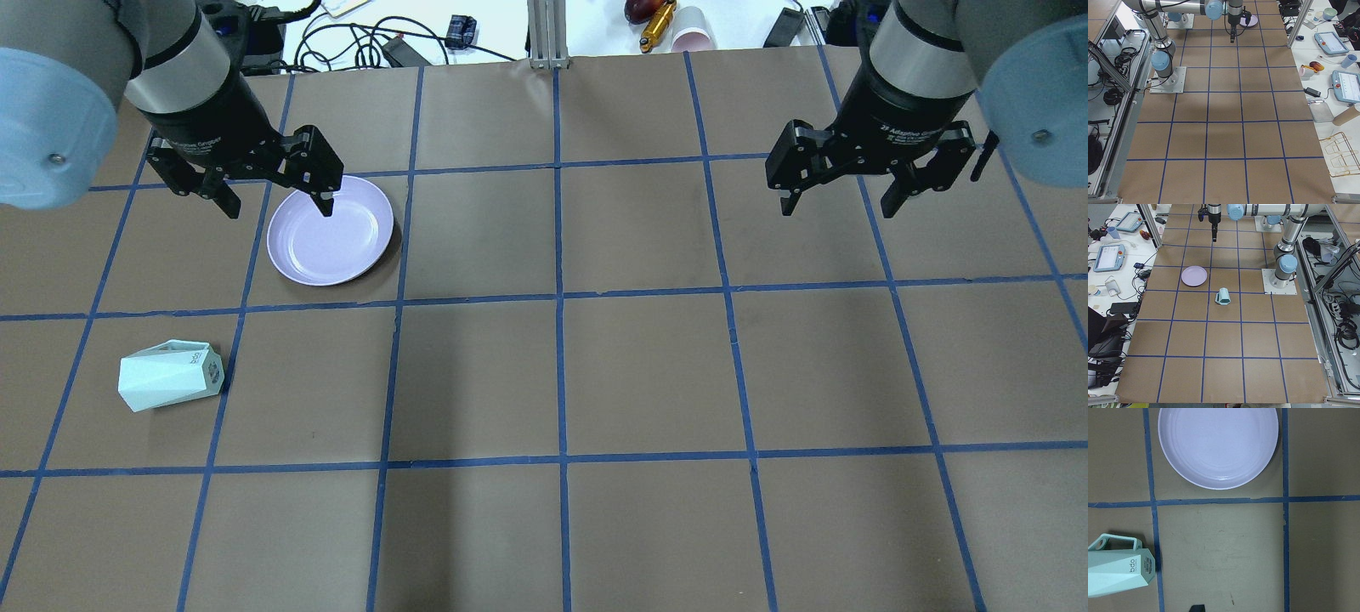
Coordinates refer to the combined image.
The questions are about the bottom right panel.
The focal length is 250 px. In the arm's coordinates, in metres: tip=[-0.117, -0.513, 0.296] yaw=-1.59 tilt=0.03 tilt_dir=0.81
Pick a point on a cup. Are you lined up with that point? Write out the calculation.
Cup: pixel (1118, 570)
Where the gripper would land: (1273, 534)
Offset right in the image ≈ -0.254 m
Offset up in the image ≈ -0.046 m
Image right, in the arm's axes = (cos(yaw), sin(yaw)) = (cos(-1.59), sin(-1.59)) = (-0.019, -1.000)
Image up, in the arm's axes = (-sin(yaw), cos(yaw)) = (1.000, -0.019)
Move = offset right * image right + offset up * image up = -0.254 * (-0.019, -1.000) + (-0.046) * (1.000, -0.019) = (-0.041, 0.255) m
Goal = tip + move = (-0.117, -0.513) + (-0.041, 0.255) = (-0.158, -0.258) m
Length of the move = sqrt((-0.041)^2 + 0.255^2) = 0.258 m
Lined up (within 0.02 m)? 0.258 >= 0.02, so no
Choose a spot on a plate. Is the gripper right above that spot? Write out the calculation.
Plate: pixel (1218, 435)
Where the gripper would land: (1273, 534)
Offset right in the image ≈ -0.093 m
Offset up in the image ≈ 0.174 m
Image right, in the arm's axes = (cos(yaw), sin(yaw)) = (cos(-1.59), sin(-1.59)) = (-0.019, -1.000)
Image up, in the arm's axes = (-sin(yaw), cos(yaw)) = (1.000, -0.019)
Move = offset right * image right + offset up * image up = -0.093 * (-0.019, -1.000) + 0.174 * (1.000, -0.019) = (0.176, 0.090) m
Goal = tip + move = (-0.117, -0.513) + (0.176, 0.090) = (0.059, -0.423) m
Length of the move = sqrt(0.176^2 + 0.090^2) = 0.198 m
Lined up (within 0.02 m)? 0.198 >= 0.02, so no
